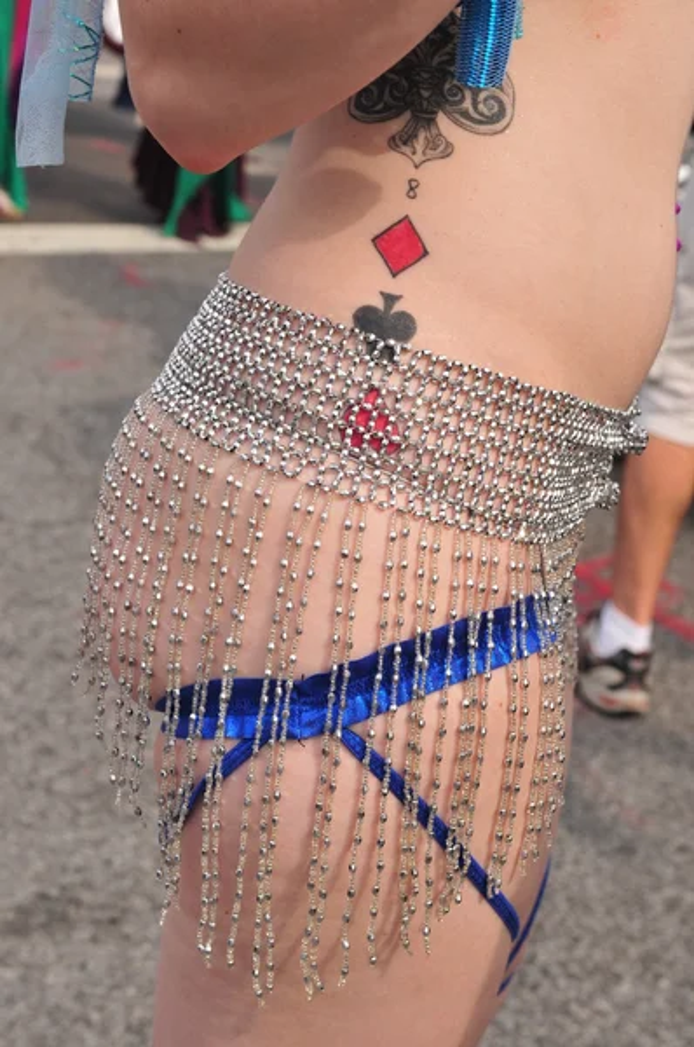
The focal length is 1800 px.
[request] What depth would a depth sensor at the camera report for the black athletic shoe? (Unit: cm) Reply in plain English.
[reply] Its depth is about 237 centimetres.
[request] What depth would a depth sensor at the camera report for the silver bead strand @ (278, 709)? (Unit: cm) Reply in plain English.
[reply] Its depth is about 101 centimetres.
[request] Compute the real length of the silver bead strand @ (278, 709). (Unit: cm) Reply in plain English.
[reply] Estimated 29 centimetres.
